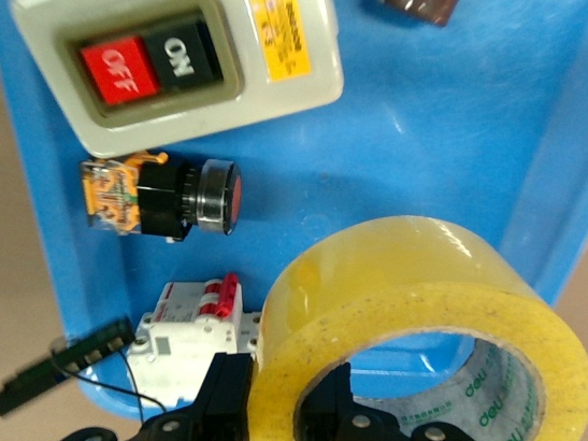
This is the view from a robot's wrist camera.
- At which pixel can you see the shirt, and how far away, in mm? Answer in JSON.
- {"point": null, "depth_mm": null}
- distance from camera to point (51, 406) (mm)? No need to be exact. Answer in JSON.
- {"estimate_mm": 304}
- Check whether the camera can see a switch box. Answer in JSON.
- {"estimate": true}
